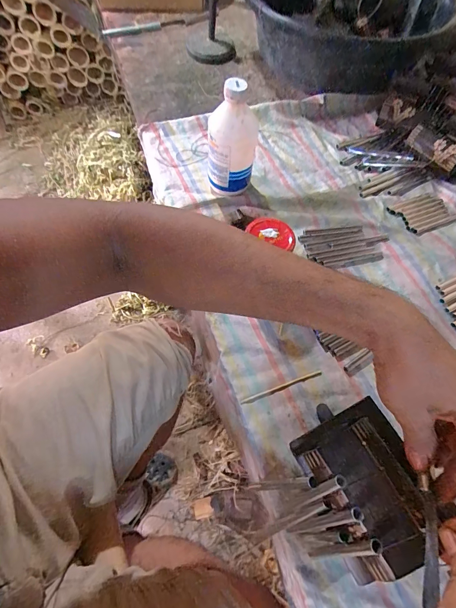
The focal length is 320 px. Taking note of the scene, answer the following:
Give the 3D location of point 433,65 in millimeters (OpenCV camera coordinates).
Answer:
(409, -474, 644)

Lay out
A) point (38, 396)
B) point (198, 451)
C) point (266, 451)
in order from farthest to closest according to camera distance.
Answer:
point (198, 451) → point (38, 396) → point (266, 451)

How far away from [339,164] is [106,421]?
0.59 metres

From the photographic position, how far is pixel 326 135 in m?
0.64

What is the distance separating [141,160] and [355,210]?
775mm

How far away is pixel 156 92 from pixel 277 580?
1.09 m

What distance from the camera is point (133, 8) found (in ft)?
2.37

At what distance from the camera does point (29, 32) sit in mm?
1040

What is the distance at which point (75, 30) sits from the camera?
103.3 cm

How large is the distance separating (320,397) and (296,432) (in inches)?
2.18

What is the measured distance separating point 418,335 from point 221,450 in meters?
0.71

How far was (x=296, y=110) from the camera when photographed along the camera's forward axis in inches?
25.97

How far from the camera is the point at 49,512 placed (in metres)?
0.39

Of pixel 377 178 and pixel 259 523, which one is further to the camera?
pixel 259 523

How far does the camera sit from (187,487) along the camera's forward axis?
81.5 cm

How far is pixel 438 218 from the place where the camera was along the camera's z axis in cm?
54.3

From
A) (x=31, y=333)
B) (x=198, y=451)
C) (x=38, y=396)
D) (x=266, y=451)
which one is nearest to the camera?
(x=266, y=451)

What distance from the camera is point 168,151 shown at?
609mm

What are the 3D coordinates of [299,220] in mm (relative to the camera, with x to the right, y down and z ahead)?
(118, -138, 533)

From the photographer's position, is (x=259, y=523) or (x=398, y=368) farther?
(x=259, y=523)

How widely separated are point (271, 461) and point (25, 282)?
312mm

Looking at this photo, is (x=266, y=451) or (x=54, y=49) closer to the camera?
(x=266, y=451)

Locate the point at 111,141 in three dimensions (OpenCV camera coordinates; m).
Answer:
(-0.382, -0.533, 1.064)
